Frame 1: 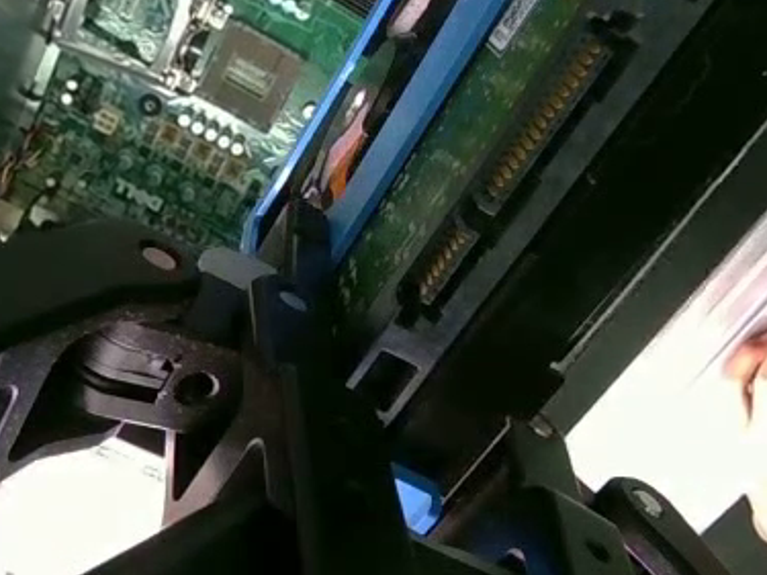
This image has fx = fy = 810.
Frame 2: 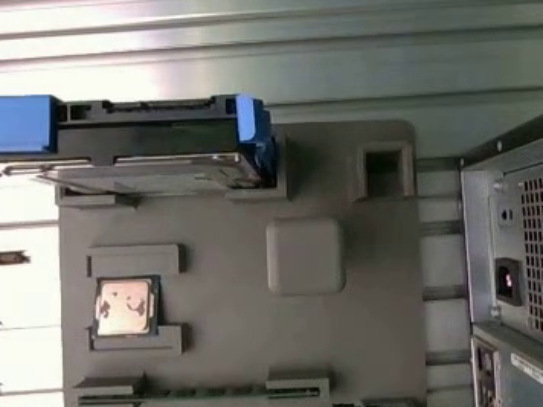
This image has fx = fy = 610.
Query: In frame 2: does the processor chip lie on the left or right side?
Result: Left
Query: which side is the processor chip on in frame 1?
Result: Left
